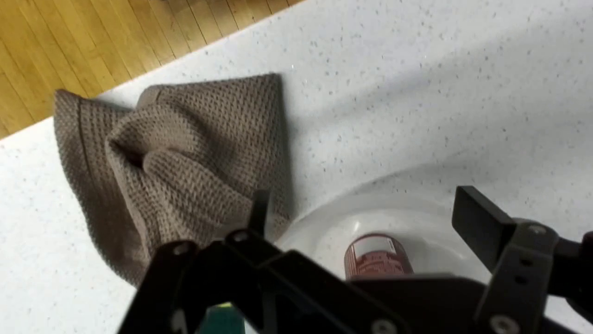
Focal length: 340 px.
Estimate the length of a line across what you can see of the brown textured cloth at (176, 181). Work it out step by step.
Real span: about 16.9 cm
Edges: (72, 189), (285, 174)
Apparent span = sqrt((285 - 72)^2 + (189 - 174)^2) = 214 px
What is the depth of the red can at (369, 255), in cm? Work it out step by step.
Real span: about 5.4 cm
Edges: (344, 258), (405, 252)
Apparent span = sqrt((405 - 344)^2 + (258 - 252)^2) = 61 px
Distance = focal length * real span / apparent span = 340 * 5.4 / 61 = 30.1 cm
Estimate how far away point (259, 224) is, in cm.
12.7
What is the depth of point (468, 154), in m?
0.28
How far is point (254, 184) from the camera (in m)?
0.26
